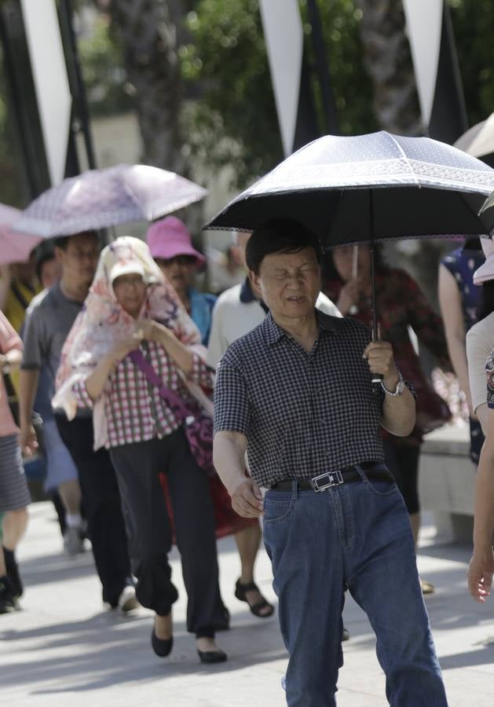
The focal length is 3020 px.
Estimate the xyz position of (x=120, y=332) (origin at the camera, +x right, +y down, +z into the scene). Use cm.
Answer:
(-58, -10, 1380)

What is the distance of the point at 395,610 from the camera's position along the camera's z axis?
8375 mm

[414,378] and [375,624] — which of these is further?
[414,378]

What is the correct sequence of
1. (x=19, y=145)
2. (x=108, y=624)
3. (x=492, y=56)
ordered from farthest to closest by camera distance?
(x=492, y=56) > (x=19, y=145) > (x=108, y=624)

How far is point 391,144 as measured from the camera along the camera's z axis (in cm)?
879

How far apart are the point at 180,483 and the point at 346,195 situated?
11.7 feet

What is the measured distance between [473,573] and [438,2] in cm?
988

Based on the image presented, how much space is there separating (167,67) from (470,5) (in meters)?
6.27

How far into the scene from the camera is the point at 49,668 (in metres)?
14.0

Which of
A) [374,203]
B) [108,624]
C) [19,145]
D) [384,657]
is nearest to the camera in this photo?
[384,657]

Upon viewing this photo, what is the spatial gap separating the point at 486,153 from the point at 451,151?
6.66ft

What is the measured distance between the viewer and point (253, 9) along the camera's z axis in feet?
144

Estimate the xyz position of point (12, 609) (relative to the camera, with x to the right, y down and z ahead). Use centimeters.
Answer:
(-134, 147, 1727)

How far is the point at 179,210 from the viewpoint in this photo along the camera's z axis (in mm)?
32250

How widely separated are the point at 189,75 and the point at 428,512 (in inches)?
987

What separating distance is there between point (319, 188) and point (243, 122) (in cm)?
4058

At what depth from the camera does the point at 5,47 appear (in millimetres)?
32750

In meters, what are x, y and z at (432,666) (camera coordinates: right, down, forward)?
(0.51, 0.86, 8.31)

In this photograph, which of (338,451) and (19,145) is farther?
(19,145)

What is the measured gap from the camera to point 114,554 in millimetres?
16547

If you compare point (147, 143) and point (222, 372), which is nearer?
point (222, 372)

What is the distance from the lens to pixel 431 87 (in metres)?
17.4

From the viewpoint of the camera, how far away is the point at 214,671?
13.0 meters
